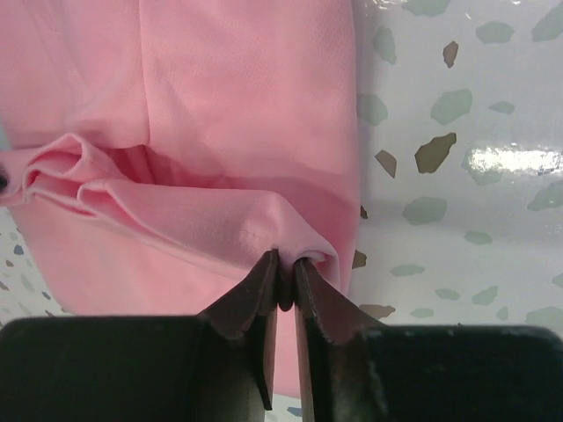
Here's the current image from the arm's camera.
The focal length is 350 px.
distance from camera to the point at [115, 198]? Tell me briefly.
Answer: Approximately 16.1 centimeters.
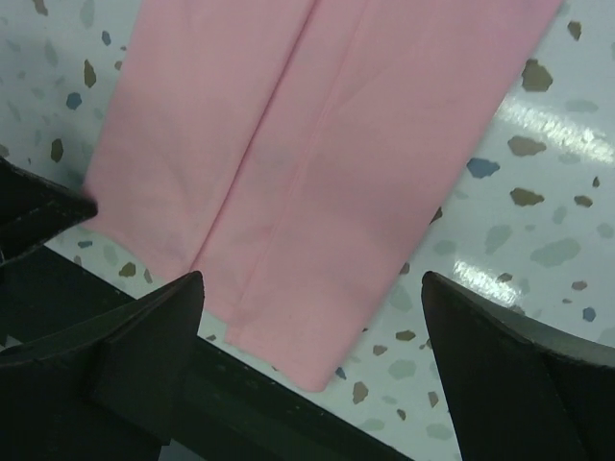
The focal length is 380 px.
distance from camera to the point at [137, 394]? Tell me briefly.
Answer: Approximately 9.5 centimeters.
